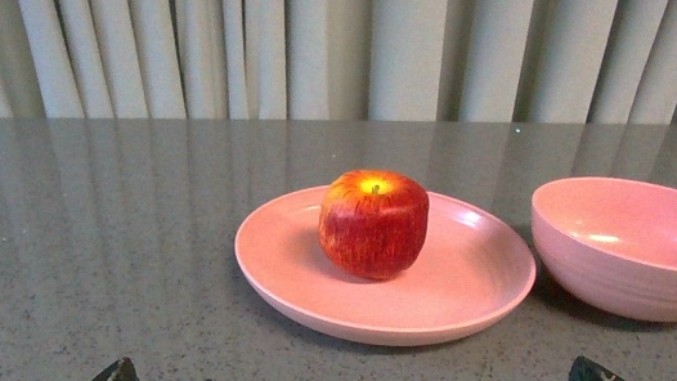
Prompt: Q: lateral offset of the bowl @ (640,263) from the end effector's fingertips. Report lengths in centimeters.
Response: right by 17.3

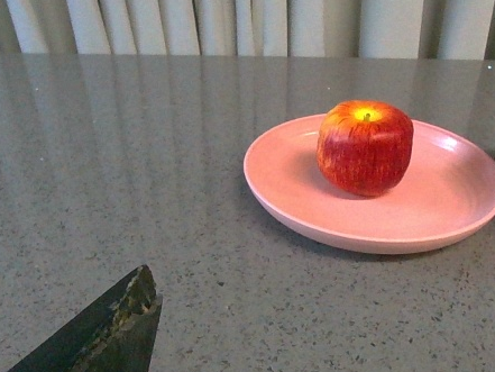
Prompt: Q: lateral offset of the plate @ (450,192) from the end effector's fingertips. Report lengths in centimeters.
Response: right by 11.3

